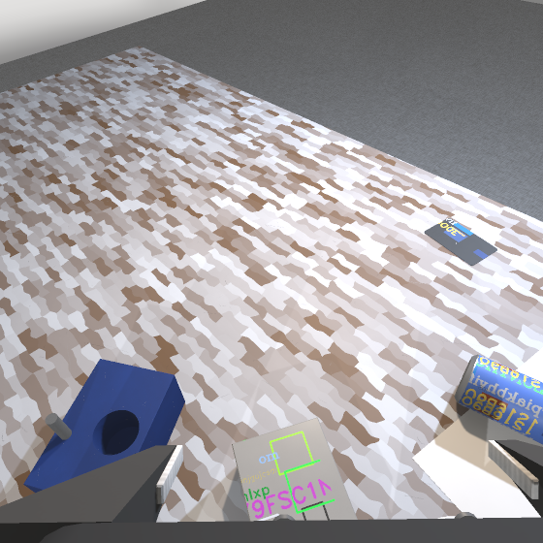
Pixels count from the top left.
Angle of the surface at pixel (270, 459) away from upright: 90 deg
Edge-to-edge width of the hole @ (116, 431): 4.1 centimeters
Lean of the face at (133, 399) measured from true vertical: 90 deg
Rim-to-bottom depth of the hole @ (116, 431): 3.6 centimeters
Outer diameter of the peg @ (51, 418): 1.0 centimeters
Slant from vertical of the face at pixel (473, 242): 90 deg
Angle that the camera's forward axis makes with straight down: 44 deg
